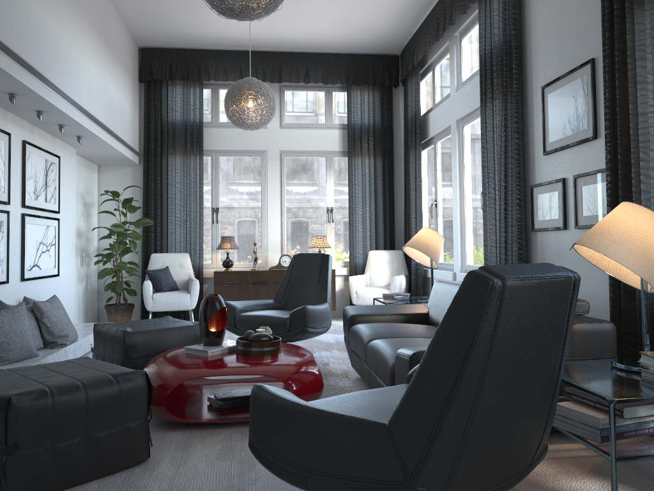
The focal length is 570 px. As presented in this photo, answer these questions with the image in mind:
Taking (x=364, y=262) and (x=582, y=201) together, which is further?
(x=364, y=262)

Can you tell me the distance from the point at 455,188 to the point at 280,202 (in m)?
2.40

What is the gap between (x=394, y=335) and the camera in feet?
10.9

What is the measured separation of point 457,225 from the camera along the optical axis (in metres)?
5.48

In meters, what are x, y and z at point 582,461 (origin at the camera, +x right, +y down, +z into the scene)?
(1.02, 0.95, 2.25)

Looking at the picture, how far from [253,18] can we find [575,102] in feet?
6.48

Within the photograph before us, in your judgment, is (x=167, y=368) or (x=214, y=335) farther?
(x=214, y=335)

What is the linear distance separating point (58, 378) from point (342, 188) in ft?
17.3

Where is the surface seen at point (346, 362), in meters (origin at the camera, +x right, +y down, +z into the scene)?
(0.15, 1.05, 4.25)

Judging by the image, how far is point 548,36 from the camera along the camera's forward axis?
376 cm

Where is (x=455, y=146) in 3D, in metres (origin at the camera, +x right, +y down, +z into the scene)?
(1.25, -0.75, 5.52)

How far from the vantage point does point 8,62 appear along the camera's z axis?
325cm

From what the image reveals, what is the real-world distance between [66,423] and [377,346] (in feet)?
5.01

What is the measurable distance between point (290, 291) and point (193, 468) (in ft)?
8.60

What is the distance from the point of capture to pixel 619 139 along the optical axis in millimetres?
2838

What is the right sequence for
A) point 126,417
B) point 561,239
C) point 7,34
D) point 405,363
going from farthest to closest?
point 561,239 > point 7,34 > point 405,363 > point 126,417

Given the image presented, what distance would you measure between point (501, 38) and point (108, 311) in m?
4.78

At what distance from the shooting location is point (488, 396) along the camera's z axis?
4.38 feet

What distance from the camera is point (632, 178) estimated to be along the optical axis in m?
2.76

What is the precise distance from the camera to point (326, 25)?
20.4 ft

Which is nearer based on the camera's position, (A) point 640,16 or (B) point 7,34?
(A) point 640,16

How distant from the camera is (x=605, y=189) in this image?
313 cm

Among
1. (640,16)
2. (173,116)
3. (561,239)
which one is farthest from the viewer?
(173,116)
